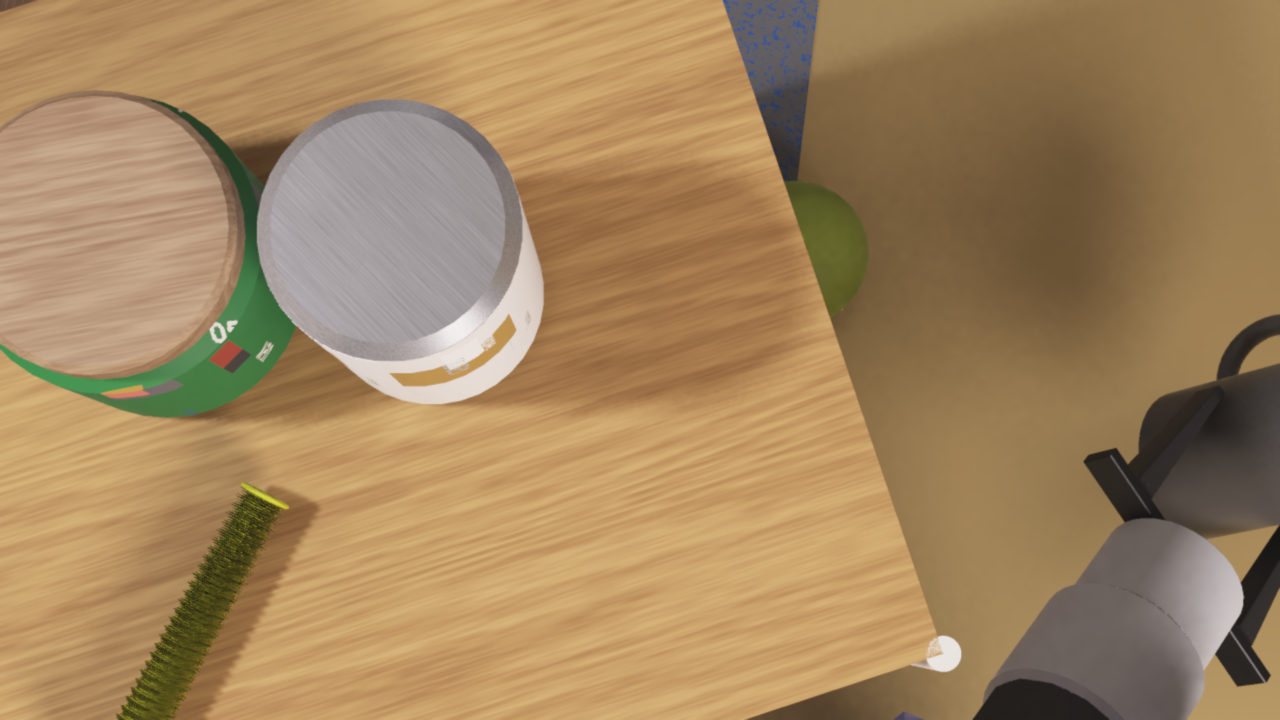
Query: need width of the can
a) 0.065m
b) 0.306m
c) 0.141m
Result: a
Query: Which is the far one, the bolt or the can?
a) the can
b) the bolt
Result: b
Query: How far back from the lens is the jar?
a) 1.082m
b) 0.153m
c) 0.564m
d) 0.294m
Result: c
